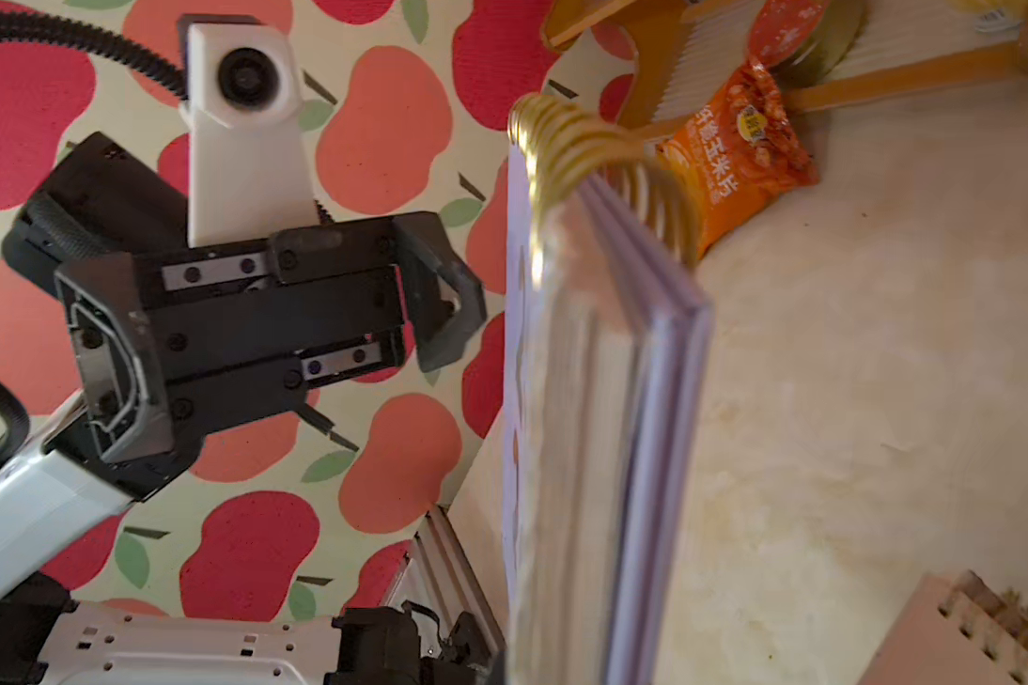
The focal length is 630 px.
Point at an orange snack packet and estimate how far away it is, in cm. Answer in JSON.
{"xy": [738, 157], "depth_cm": 52.5}
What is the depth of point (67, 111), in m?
0.634
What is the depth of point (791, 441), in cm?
41.8
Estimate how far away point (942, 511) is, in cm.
32.4
